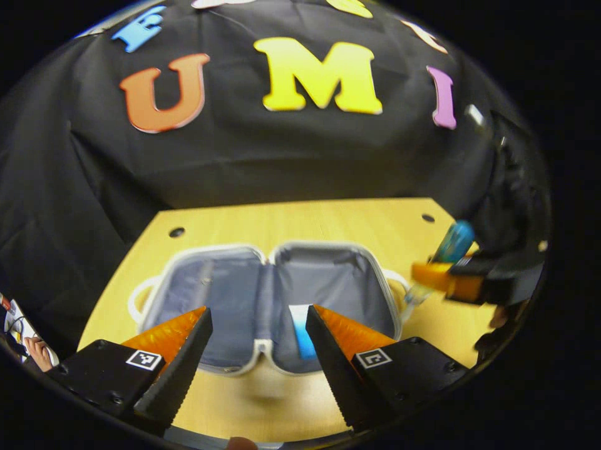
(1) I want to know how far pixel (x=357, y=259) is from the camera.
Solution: 40.7 cm
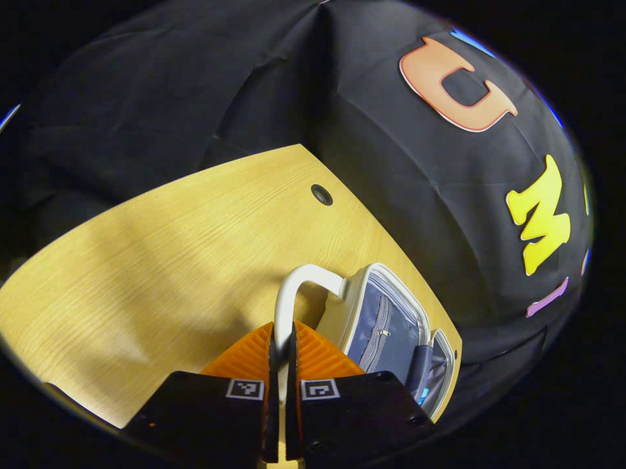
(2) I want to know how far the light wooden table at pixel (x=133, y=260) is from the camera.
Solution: 12.6 cm
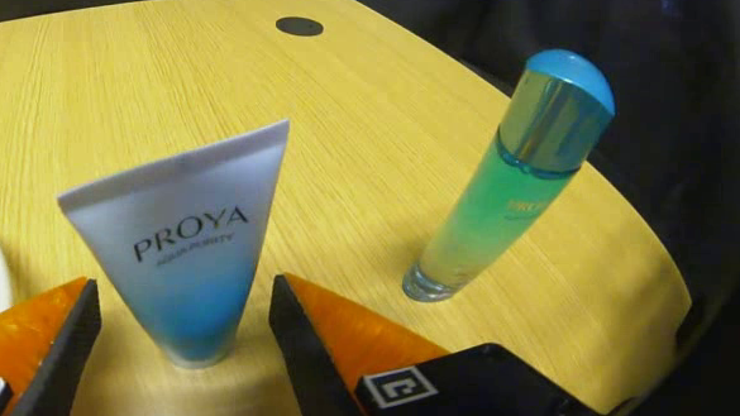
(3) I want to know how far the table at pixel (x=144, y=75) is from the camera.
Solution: 26.1 cm
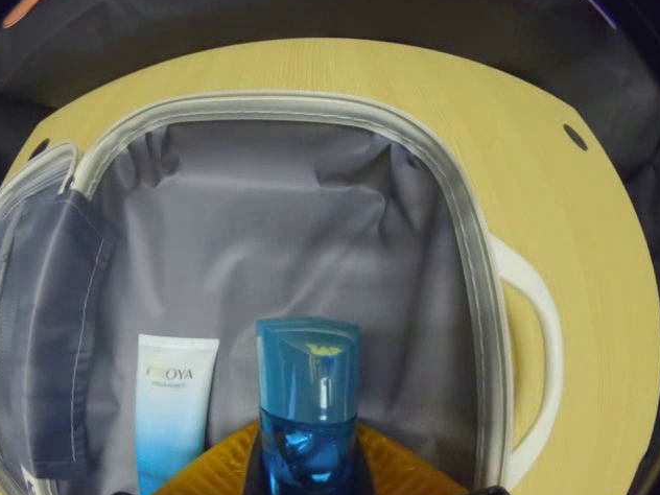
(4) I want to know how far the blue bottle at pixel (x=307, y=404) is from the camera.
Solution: 10.1 cm
